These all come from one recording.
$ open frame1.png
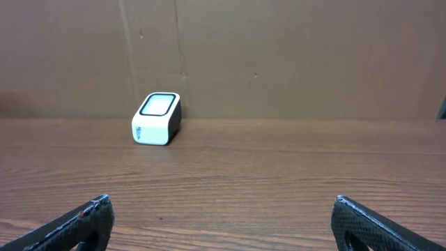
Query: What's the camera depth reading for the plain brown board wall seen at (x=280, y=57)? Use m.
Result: about 0.569 m
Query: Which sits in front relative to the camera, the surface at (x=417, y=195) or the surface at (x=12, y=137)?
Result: the surface at (x=417, y=195)
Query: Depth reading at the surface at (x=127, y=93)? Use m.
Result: about 0.652 m
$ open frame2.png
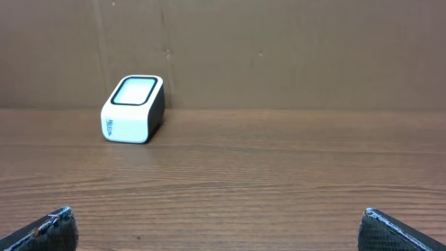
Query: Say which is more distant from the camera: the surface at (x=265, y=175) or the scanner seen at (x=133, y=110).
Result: the scanner seen at (x=133, y=110)
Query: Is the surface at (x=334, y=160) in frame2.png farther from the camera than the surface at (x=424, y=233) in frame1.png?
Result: yes
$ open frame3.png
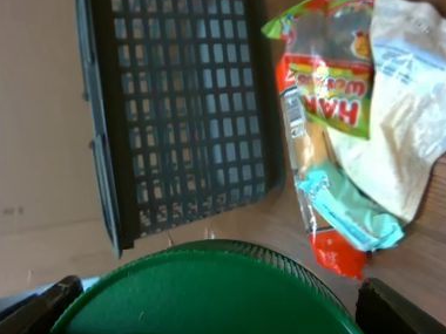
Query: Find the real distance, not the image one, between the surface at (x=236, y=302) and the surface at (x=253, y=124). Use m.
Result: about 0.517 m
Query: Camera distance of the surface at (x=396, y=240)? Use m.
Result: about 0.391 m
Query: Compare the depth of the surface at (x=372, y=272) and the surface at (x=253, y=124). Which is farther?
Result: the surface at (x=253, y=124)
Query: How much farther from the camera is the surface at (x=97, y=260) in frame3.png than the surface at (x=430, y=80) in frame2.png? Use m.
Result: 0.353 m
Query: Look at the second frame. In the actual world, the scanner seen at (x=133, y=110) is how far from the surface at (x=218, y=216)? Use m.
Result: about 0.249 m
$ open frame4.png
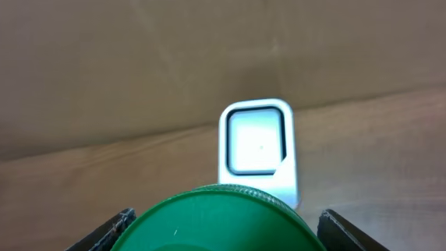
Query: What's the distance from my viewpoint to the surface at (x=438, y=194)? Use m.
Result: about 0.277 m
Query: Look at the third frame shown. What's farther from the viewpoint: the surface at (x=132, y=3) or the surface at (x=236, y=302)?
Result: the surface at (x=132, y=3)
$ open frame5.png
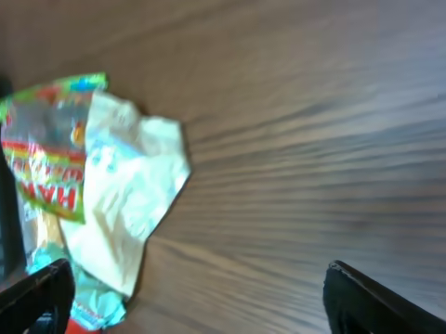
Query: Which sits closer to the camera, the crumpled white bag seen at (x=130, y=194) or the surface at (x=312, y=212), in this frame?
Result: the surface at (x=312, y=212)
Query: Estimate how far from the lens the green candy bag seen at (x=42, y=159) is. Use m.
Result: about 0.275 m
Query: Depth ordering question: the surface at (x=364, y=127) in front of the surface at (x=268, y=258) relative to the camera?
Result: yes
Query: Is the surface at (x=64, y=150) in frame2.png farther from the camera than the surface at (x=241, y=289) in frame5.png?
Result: yes
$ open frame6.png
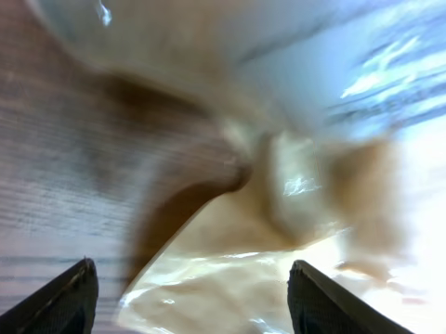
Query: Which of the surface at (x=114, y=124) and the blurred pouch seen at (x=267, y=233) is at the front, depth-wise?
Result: the surface at (x=114, y=124)
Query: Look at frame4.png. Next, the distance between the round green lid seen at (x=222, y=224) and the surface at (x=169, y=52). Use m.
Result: about 0.287 m
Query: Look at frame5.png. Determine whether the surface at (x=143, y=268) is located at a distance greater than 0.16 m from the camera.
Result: yes
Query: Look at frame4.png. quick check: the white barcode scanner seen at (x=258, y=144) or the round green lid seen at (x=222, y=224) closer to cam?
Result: the round green lid
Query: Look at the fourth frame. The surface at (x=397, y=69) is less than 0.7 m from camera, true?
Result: yes
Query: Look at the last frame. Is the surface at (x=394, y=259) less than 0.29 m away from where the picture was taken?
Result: yes
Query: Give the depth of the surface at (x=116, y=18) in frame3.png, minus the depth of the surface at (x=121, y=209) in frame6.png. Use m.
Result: 0.366 m
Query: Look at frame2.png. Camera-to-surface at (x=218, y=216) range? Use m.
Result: about 0.354 m
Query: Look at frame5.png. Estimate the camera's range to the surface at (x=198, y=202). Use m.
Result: about 0.273 m
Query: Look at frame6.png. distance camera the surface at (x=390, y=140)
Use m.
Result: about 0.134 m
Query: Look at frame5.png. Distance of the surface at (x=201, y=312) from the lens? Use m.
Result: about 0.279 m
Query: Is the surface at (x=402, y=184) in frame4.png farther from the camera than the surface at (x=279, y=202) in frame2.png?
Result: no
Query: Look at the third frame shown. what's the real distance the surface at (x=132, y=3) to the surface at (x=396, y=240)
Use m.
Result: about 0.434 m
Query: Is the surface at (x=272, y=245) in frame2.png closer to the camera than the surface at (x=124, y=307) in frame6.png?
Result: no
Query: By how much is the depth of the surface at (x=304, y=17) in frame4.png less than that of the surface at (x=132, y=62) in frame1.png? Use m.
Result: 0.330 m
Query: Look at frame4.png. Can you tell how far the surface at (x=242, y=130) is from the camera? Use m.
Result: about 0.307 m
